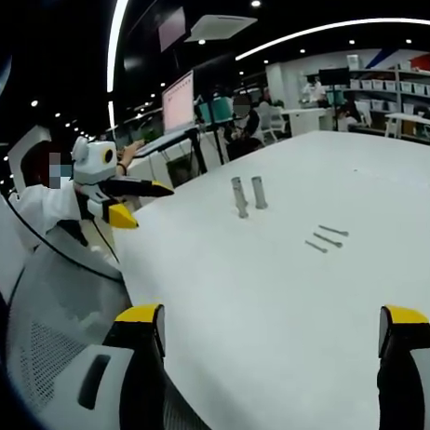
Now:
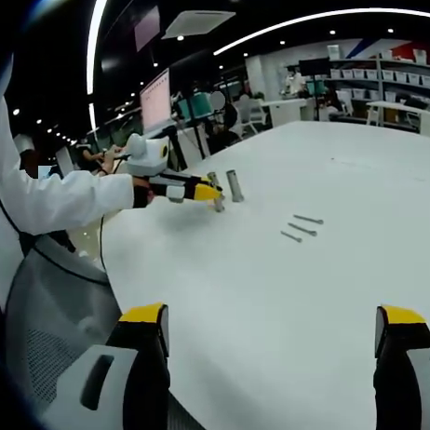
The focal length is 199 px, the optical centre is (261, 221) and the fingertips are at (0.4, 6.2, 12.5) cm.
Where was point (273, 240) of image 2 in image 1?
[296, 249]
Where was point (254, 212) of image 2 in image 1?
[278, 220]
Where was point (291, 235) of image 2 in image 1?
[316, 245]
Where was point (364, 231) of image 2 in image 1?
[386, 244]
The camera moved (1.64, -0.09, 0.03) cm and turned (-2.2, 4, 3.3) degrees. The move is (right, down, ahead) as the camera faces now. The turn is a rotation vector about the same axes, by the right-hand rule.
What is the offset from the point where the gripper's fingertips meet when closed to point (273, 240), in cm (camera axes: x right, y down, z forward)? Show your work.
Same point in image 1: (296, 249)
Lens distortion: too large to triangulate
Depth by eye ~ 29.2 cm
Right of the camera = (x - centre x) * depth / focal length = (273 - 261) * 29.2 / 199 = 1.8 cm
Down from the camera = (y - centre y) * depth / focal length = (240 - 221) * 29.2 / 199 = 2.8 cm
From the fingertips = (right, down, depth) - fingertips = (1.8, 2.8, 29.2) - (0.4, 6.2, 12.5) = (1.4, -3.4, 16.7) cm
Between the fingers? no
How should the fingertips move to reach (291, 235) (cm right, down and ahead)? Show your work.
Same point in image 1: (316, 245)
Lens distortion: too large to triangulate
Depth by eye ~ 29.4 cm
Right of the camera = (x - centre x) * depth / focal length = (291 - 261) * 29.4 / 199 = 4.4 cm
Down from the camera = (y - centre y) * depth / focal length = (235 - 221) * 29.4 / 199 = 2.1 cm
From the fingertips = (right, down, depth) - fingertips = (4.4, 2.1, 29.4) - (0.4, 6.2, 12.5) = (4.0, -4.1, 16.9) cm
Between the fingers? no
